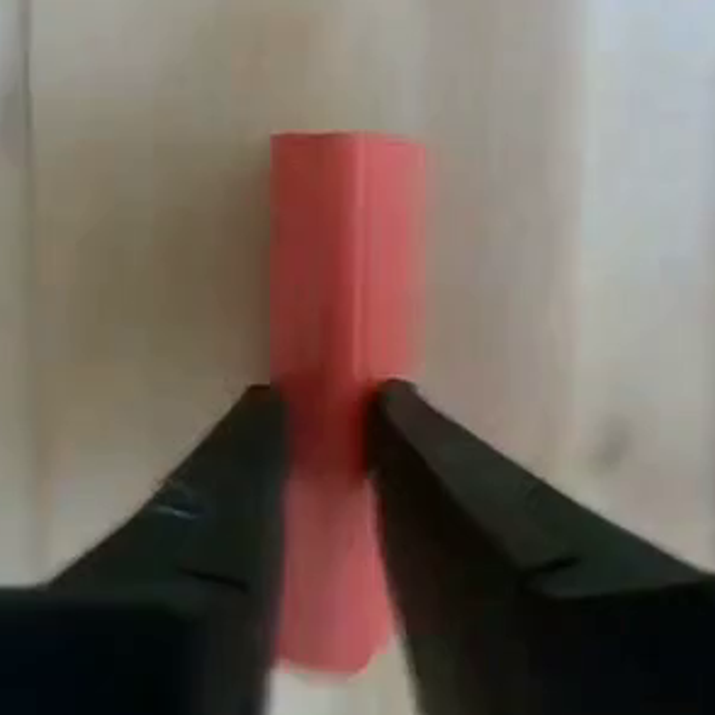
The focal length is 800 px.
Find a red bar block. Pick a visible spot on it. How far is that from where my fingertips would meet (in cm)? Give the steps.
Where the fingertips would meet: at (342, 424), depth ≈ 10.9 cm
Red bar block: at (348, 173), depth ≈ 10.6 cm
Forward = object depth - fingertip depth = 10.6 - 10.9 = -0.3 cm
Right of the fingertips ≈ 0.0 cm
Down from the fingertips ≈ -3.4 cm
Straight-line distance = √(forward² + right² + down²) = √((-0.3)² + 0.0² + (-3.4)²) = 3.4 cm
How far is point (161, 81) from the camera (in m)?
0.116
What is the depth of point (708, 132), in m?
0.138
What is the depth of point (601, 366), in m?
0.140
